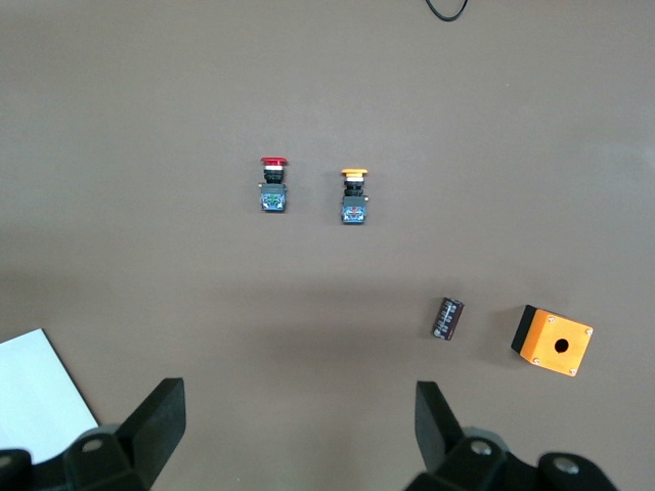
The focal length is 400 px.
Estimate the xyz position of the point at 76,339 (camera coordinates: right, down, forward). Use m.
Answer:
(-0.409, 0.148, 0.632)

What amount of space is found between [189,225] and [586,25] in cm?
67.3

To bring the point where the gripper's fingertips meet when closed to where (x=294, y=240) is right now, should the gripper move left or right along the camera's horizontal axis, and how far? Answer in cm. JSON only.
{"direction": "left", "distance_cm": 4.5}

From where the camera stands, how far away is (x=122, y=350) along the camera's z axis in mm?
635

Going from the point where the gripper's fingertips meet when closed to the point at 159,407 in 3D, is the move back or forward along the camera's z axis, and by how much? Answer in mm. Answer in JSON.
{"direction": "back", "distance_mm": 37}

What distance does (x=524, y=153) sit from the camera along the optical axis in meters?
0.61

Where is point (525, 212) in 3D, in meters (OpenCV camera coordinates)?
(0.306, -0.055, 0.616)

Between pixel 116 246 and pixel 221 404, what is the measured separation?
305mm

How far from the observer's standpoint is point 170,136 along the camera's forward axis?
600mm

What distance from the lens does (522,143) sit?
1.986 feet

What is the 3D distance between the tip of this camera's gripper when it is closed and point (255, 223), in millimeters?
474

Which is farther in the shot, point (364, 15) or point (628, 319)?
point (628, 319)

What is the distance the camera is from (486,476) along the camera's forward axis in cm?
9.4

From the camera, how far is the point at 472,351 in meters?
0.64

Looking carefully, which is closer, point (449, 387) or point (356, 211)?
point (356, 211)

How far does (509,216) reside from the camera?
617 millimetres

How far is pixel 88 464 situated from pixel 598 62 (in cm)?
75.8

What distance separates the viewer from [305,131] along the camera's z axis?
23.67 inches

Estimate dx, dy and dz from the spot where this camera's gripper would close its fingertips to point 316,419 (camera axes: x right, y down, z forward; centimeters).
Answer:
(-1.1, 22.5, 48.5)

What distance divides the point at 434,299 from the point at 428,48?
38.3cm

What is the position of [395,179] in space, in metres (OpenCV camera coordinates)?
(0.101, -0.104, 0.610)

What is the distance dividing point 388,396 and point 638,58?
0.65 m

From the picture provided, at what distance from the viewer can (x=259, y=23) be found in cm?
58.4

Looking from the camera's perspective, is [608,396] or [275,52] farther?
[608,396]

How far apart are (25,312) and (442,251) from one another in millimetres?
672
